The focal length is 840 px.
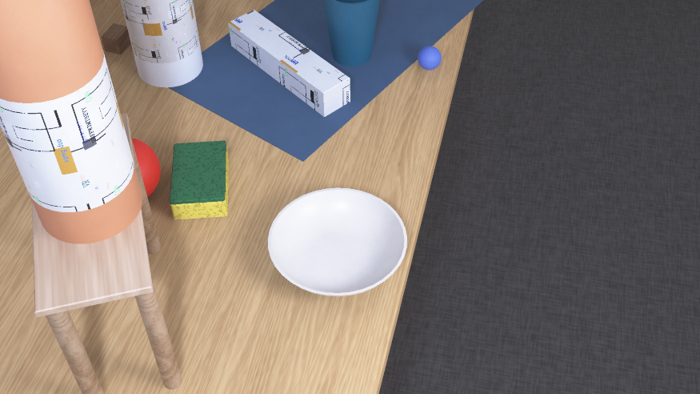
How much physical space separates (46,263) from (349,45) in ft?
1.805

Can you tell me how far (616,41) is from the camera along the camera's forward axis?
246.5 cm

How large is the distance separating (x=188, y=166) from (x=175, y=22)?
0.659 feet

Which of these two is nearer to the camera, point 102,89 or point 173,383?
point 102,89

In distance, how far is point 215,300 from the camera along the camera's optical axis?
0.880 metres

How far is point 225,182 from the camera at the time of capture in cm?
95.3

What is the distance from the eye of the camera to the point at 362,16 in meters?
1.073

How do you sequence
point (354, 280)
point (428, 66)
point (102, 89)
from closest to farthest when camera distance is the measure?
point (102, 89) → point (354, 280) → point (428, 66)

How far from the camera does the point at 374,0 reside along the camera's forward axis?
41.88 inches

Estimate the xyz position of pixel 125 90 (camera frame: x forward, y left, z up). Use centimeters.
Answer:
(111.1, 29.8, 14.1)

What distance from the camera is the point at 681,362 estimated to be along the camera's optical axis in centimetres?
173.2

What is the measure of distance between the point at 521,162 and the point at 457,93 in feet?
0.999

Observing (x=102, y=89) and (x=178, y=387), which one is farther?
(x=178, y=387)

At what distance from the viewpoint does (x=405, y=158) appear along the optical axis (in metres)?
1.022

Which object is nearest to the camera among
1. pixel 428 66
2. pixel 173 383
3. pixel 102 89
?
pixel 102 89

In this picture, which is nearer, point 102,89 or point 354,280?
point 102,89

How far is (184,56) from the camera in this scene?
1.089 meters

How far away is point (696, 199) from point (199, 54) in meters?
1.405

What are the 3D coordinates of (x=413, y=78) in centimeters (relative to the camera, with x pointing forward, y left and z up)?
(112.5, -8.5, 15.9)

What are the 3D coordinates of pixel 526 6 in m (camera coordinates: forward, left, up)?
(2.584, -0.542, 0.585)

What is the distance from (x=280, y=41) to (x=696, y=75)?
1.644m

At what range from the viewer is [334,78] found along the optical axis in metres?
1.060

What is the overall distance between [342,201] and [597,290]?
3.560 ft
